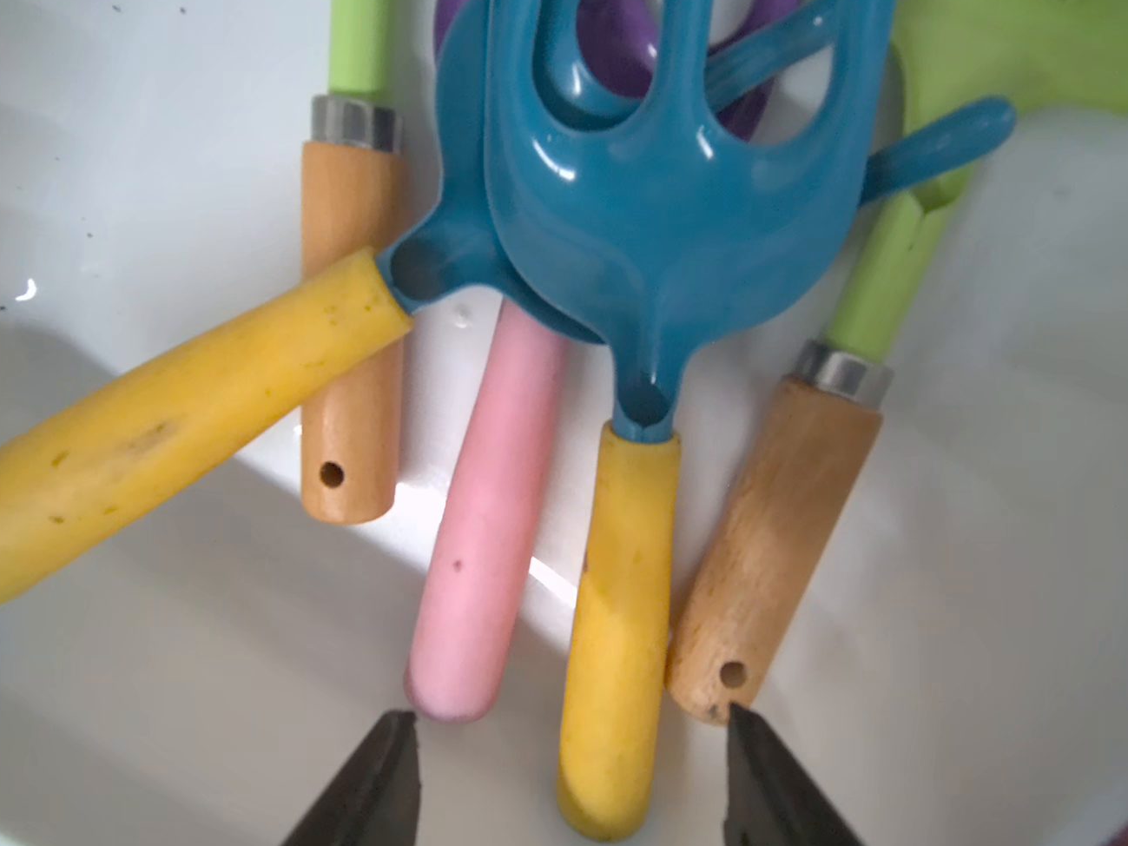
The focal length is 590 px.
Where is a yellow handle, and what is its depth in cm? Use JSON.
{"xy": [616, 615], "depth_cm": 12.9}
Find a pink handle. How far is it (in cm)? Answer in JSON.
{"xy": [481, 560], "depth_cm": 13.6}
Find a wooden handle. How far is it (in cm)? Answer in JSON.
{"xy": [770, 544], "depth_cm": 12.9}
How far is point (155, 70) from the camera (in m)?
0.138
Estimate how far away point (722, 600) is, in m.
0.135
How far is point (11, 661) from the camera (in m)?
0.126
